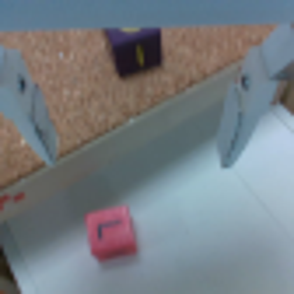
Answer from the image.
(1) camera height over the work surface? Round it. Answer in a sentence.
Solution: The lens's height over the work surface is 0.21 m.
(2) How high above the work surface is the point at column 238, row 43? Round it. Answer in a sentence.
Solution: Measured up from the work surface, the point at column 238, row 43 is at 0.00 m.
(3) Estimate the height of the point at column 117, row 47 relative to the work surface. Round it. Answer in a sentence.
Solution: Measured up from the work surface, the point at column 117, row 47 is at 0.03 m.
